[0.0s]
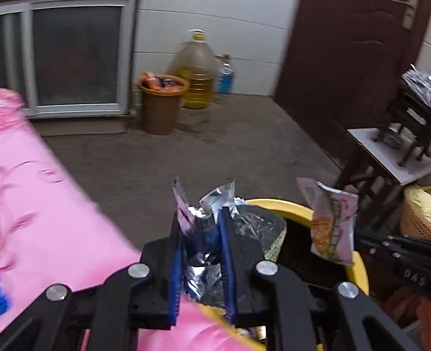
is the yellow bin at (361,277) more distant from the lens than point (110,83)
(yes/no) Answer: No.
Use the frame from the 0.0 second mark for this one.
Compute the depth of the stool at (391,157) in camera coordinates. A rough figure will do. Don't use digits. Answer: Eight hundred twelve millimetres.
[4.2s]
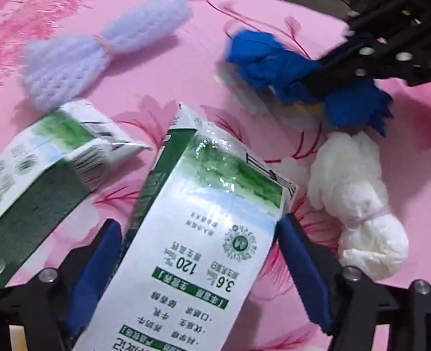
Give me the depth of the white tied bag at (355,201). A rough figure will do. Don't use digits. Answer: One hundred twenty-two millimetres.
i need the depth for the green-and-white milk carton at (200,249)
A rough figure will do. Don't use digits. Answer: One hundred five millimetres.
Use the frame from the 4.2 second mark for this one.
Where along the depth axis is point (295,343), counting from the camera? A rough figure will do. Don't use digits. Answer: One hundred twenty-three millimetres.
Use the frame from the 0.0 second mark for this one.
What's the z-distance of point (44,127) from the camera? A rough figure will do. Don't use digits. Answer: One thousand one hundred fifty-nine millimetres.
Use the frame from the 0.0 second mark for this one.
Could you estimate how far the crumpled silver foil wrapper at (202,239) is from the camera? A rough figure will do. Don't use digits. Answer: One hundred ten millimetres.
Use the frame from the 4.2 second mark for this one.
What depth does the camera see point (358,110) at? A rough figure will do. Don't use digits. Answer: One hundred fifty-seven millimetres.
